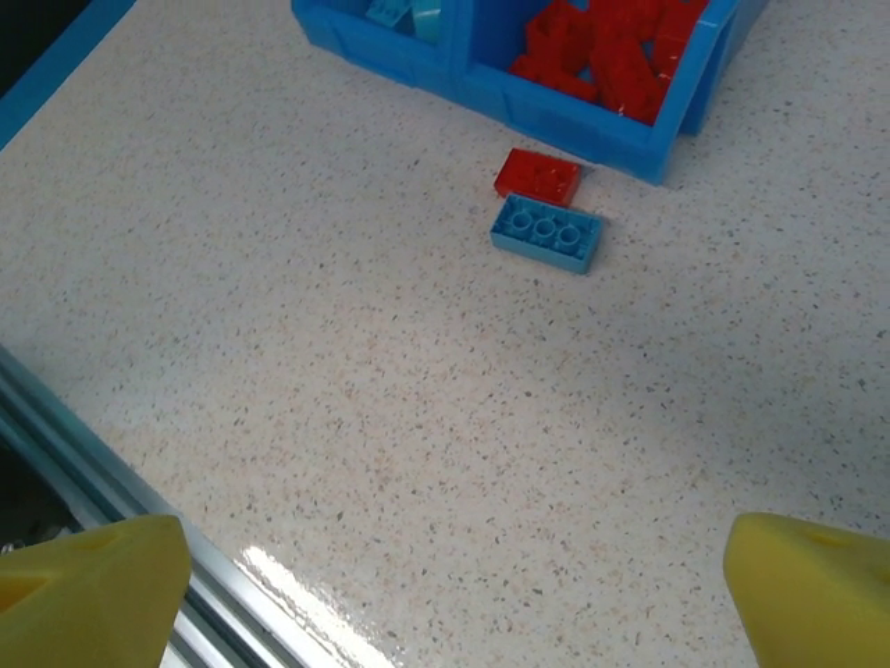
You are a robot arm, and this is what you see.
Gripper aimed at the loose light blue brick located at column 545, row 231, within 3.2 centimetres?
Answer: No.
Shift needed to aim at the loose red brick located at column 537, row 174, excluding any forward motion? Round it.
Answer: 6 centimetres to the right, 1 centimetre up.
